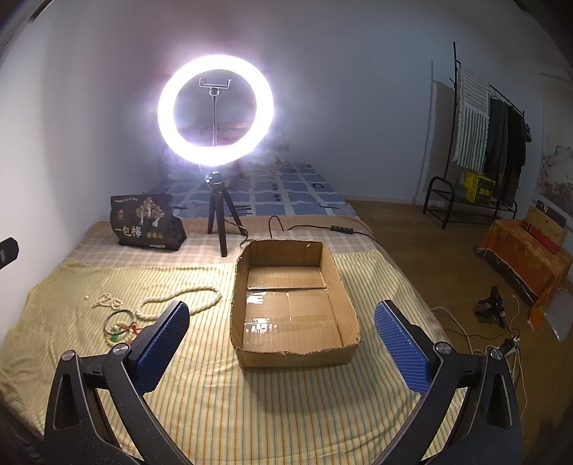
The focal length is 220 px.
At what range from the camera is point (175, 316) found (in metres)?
0.090

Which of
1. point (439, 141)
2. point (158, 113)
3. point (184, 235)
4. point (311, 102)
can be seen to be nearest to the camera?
point (158, 113)

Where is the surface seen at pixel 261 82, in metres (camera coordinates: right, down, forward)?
(-0.042, -0.327, 0.380)

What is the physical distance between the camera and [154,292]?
0.384 metres

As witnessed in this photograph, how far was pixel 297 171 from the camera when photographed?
1401mm

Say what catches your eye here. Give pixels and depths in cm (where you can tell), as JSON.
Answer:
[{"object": "clothes rack", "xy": [483, 143]}, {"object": "empty cardboard box", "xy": [294, 304], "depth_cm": 37.9}]

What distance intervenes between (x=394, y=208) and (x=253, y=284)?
1776 millimetres

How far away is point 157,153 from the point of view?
3.584ft

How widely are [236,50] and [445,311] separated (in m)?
2.067

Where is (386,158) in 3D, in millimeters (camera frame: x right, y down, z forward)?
(923, -696, 1710)

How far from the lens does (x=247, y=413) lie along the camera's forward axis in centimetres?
20.8

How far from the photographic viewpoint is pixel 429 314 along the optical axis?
0.352 metres

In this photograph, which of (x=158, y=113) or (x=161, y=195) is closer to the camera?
(x=158, y=113)

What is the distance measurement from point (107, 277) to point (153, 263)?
127mm

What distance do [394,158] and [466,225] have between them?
3.143 feet

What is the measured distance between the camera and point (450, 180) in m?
1.749

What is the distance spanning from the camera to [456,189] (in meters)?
1.427

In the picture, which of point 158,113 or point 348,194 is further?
point 348,194
